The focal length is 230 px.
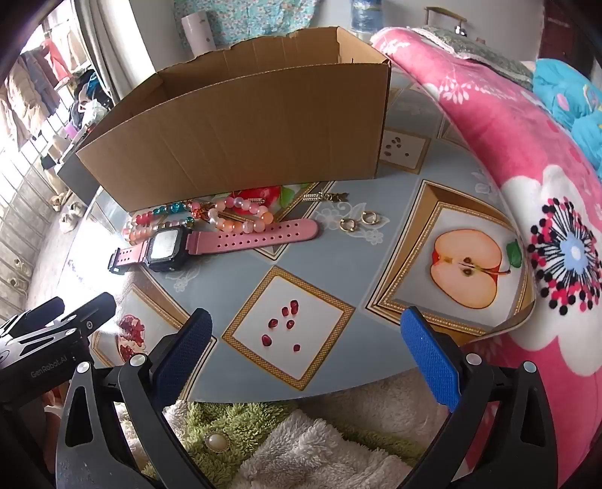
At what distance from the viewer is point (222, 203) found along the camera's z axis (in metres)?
0.174

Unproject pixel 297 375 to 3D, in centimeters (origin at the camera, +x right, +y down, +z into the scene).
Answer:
(-0.6, 6.6, 10.6)

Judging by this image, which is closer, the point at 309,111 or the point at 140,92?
the point at 309,111

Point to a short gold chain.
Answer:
[325, 196]

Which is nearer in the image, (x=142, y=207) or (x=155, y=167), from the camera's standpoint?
(x=155, y=167)

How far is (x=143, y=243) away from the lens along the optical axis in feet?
0.539

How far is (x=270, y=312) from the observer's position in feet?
0.413

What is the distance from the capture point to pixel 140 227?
0.572 feet

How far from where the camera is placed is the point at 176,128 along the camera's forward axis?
0.126 m

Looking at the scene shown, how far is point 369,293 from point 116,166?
22.1 cm

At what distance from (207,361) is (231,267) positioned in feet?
0.202

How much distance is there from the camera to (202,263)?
0.484ft

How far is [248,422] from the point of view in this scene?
0.093m

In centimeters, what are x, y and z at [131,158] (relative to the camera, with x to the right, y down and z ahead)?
(-14.2, -7.2, 13.7)

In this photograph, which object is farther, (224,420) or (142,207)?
(142,207)

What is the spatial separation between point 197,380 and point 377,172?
0.194m

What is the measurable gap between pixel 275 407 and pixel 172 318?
8.7 cm

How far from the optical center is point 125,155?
13.2 cm
